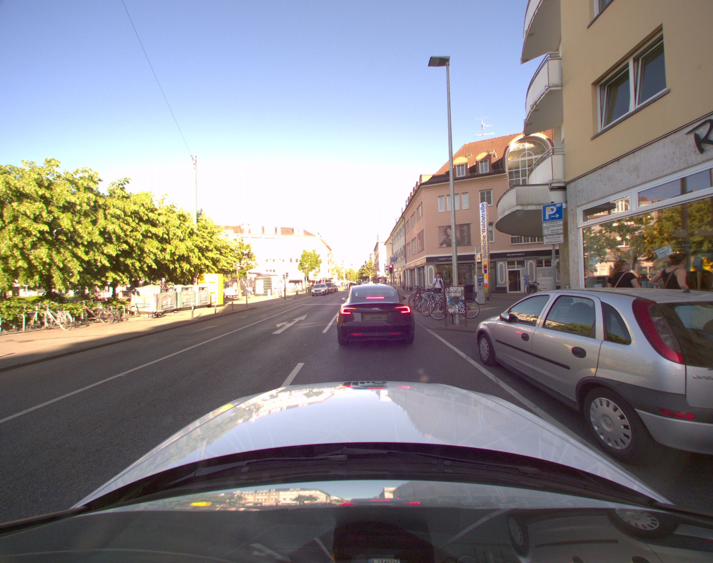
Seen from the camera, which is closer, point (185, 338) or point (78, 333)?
point (185, 338)

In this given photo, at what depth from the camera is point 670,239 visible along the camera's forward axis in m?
11.1

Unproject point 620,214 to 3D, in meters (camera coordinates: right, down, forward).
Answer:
(6.62, -1.66, 6.80)

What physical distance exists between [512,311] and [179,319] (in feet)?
47.5

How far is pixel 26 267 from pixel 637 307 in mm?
15742

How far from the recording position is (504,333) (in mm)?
3993

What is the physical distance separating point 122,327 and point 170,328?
196 cm

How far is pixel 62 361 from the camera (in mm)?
6246

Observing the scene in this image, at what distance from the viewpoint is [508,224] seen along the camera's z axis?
11.2m

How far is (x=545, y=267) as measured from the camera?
23.8 metres

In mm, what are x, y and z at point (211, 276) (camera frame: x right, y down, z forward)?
(-10977, -228, 19469)

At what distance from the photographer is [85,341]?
8263 millimetres

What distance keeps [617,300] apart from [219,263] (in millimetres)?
22769

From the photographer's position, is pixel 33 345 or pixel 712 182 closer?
pixel 712 182

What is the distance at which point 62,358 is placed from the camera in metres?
6.58

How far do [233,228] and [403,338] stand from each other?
279 ft

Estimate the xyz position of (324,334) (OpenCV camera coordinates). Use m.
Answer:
(-1.09, 1.57, 7.78)

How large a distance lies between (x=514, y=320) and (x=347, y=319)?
3.20 metres

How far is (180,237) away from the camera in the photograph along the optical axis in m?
16.4

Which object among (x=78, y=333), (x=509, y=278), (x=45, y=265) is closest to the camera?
(x=78, y=333)

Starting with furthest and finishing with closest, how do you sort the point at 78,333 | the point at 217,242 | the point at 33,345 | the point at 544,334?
the point at 217,242
the point at 78,333
the point at 33,345
the point at 544,334

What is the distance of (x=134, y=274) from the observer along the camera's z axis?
14260 millimetres

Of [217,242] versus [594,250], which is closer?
[594,250]
